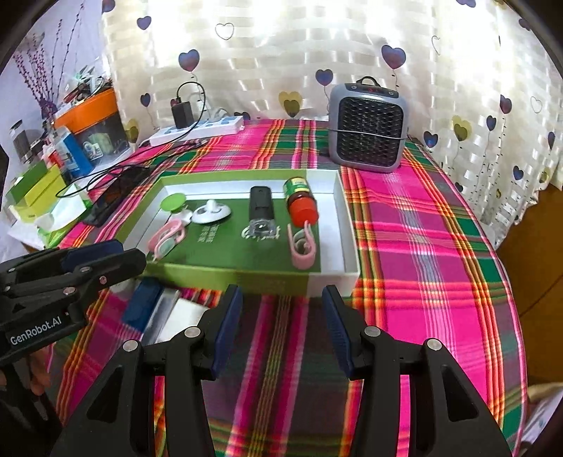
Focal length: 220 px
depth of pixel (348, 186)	28 cm
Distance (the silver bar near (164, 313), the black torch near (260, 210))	13 cm
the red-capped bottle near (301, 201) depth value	21 cm
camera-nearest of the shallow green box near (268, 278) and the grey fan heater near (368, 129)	The shallow green box
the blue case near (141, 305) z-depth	16 cm
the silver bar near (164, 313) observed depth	16 cm
